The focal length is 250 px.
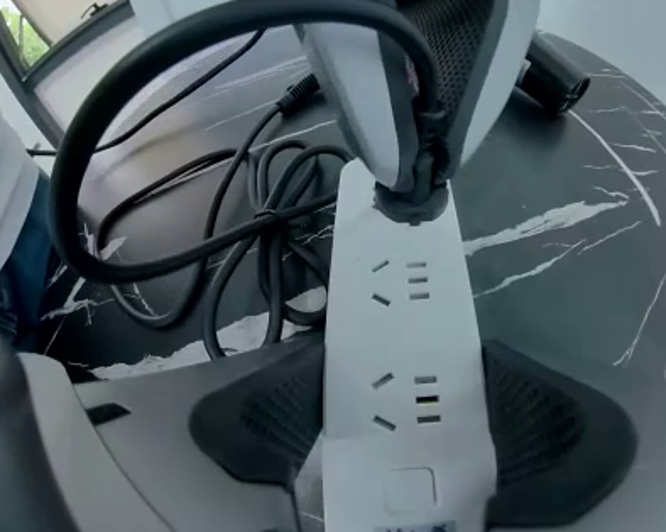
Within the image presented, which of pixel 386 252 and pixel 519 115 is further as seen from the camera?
pixel 519 115

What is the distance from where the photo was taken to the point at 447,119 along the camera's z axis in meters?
0.07

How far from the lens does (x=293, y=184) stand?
0.526 feet

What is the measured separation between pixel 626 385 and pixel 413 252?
12.6 centimetres

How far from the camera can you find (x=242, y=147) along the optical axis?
184mm

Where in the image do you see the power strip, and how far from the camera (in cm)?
(391,301), 9.9 cm

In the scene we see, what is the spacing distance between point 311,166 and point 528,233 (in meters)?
0.14

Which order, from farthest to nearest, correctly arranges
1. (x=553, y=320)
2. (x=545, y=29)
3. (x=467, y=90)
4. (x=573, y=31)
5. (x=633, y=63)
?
(x=545, y=29) > (x=573, y=31) > (x=633, y=63) > (x=553, y=320) > (x=467, y=90)

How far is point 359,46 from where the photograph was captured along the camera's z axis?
5.2 cm

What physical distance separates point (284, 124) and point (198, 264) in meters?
0.13

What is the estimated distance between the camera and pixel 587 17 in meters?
0.14

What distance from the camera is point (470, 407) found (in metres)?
0.07

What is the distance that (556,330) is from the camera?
9.1cm

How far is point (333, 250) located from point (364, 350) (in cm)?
4.1

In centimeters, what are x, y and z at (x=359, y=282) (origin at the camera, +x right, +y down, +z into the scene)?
(1.1, 0.7, 10.9)

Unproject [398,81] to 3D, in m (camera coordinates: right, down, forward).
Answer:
(0.016, -0.052, 0.059)

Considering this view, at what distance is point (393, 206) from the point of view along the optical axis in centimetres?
10.2

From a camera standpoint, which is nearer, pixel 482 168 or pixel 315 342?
pixel 315 342
